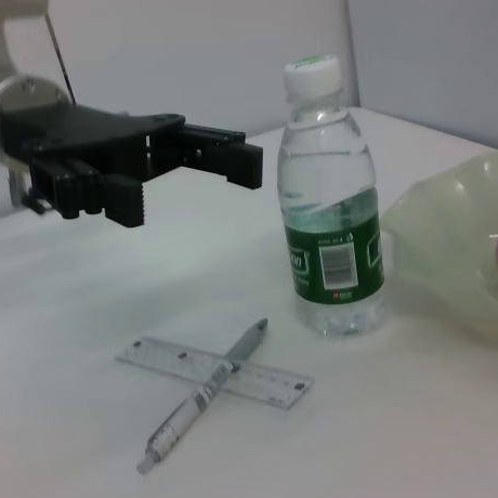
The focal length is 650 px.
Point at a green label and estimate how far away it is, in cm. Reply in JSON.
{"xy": [336, 265], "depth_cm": 40.7}
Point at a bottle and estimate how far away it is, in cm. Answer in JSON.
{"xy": [326, 178], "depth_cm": 38.9}
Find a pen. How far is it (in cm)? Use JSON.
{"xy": [162, 441], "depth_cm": 37.5}
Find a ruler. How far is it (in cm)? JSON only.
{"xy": [274, 387], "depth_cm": 40.7}
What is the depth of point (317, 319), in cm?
43.5
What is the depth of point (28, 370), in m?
0.485
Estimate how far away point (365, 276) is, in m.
0.413
